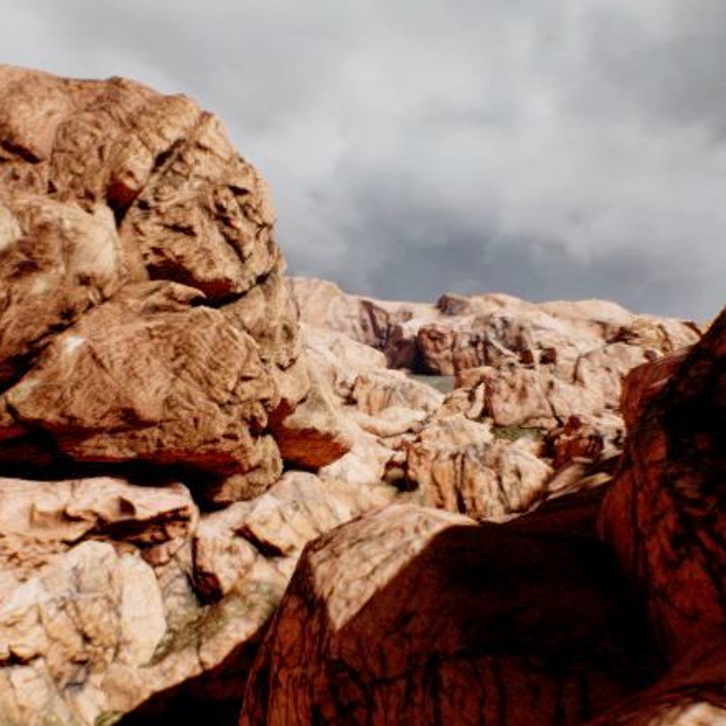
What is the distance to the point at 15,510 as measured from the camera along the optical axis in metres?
24.5

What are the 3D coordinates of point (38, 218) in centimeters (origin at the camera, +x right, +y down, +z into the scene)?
(-1405, -625, 2331)

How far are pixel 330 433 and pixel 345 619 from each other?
25548mm

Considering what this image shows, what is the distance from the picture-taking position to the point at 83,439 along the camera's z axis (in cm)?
2687

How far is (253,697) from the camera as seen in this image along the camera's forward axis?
1581cm

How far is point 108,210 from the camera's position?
29.8 meters

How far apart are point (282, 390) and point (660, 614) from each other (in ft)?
91.4

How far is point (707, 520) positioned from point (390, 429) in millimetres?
48895

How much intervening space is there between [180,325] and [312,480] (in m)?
15.5

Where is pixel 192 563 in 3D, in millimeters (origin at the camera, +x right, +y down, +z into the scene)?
(-10712, 12657, 33416)

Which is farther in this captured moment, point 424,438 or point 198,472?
point 424,438

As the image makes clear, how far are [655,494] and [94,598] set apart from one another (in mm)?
26351

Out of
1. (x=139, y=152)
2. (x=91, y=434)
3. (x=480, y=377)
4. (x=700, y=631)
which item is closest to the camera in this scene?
(x=700, y=631)

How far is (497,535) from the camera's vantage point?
594 inches

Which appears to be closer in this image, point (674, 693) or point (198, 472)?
point (674, 693)

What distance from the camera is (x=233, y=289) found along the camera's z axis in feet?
114

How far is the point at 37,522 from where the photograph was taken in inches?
990

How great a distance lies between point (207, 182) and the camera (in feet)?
110

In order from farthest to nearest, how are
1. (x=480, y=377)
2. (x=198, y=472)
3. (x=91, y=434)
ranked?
(x=480, y=377), (x=198, y=472), (x=91, y=434)

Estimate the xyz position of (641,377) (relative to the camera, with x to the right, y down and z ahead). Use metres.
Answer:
(9.08, 0.47, 17.00)

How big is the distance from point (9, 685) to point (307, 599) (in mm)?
17824

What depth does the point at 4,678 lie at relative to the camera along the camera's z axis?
23.3 metres

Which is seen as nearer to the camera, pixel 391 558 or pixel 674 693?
pixel 674 693
